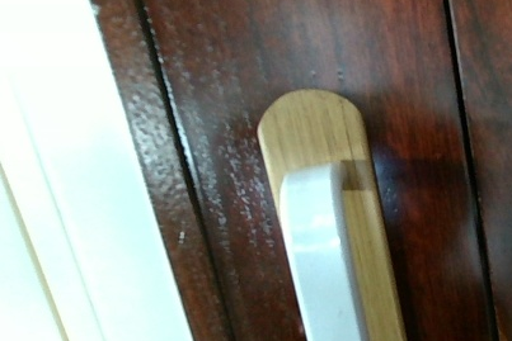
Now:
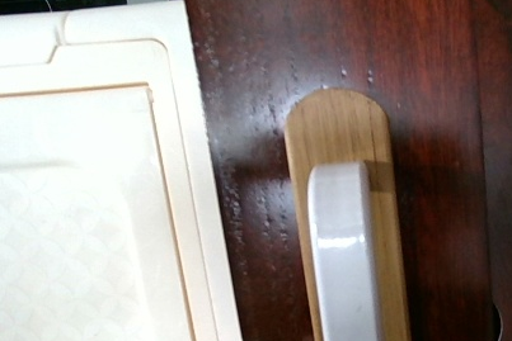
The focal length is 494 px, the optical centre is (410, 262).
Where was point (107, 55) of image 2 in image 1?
out of view
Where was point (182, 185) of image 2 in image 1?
[51, 235]
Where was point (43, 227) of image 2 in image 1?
out of view
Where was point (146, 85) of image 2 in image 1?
out of view
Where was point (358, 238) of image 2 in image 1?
moved
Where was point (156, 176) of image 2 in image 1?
[8, 224]
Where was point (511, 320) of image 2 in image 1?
out of view
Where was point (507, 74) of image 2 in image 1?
out of view
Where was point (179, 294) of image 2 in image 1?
out of view
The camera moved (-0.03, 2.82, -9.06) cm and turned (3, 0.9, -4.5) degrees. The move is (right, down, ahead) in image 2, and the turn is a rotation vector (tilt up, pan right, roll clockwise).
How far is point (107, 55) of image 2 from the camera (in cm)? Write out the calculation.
Same point in image 1: out of view, so can't triangulate
Depth ≈ 22.7 cm
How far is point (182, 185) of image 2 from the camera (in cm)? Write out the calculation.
Same point in image 1: (51, 235)
Lens distortion: small
Without the rotation = (51, 235) rotated by (-3, -0.9, 4.5) degrees = (42, 232)
Shift in x = 42 − 182 = -140 px
Pixels from centre = 42 − 410 = -368 px
Depth = (focal length × move right − pixels from centre × move ahead) ÷ shift = (494 × (-0.03) − (-368) × (-9.06)) ÷ (-140) = (-14.82 − 3334.08) ÷ (-140) = -3348.9 ÷ (-140) = 23.9 cm
